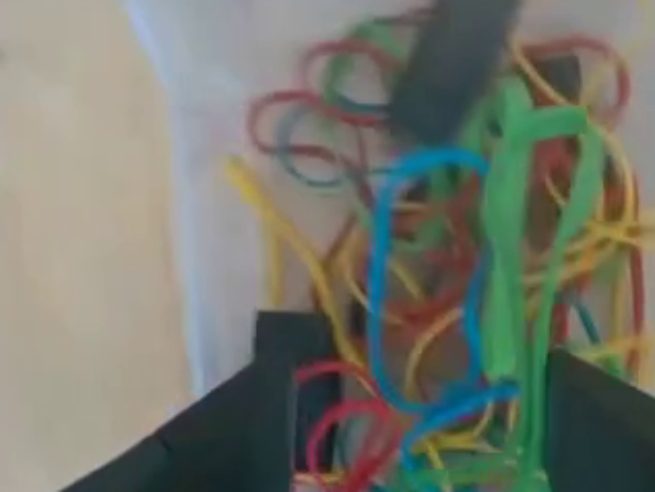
Please tell me the depth of pixel [631, 244] as seen from the camera. I need it in inches.
7.2

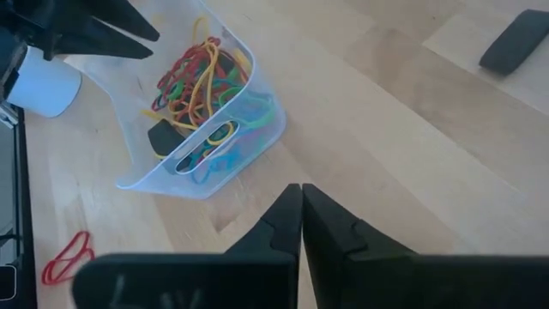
Please tell me the depth of pixel [183, 120] as seen from the camera. I need it in inches.
10.9

